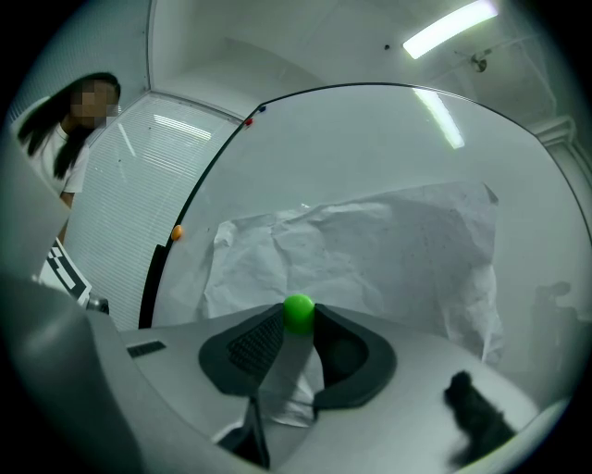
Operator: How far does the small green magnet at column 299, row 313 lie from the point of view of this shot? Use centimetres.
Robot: 10.4 cm
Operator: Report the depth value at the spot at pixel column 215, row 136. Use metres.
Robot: 0.936 m
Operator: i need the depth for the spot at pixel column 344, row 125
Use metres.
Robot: 0.191 m
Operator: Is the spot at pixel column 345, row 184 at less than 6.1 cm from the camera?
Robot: no
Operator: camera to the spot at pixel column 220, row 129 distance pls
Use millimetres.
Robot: 969 mm
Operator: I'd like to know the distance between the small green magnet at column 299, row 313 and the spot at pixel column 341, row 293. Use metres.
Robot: 0.037 m
